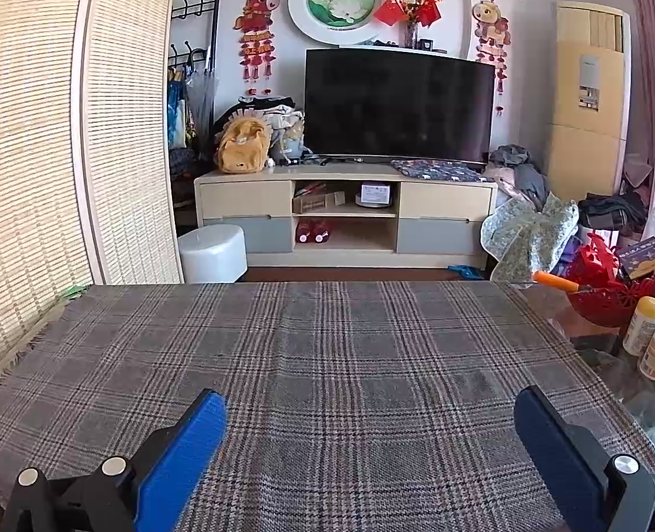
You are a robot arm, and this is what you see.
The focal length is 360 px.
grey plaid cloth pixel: 303,381
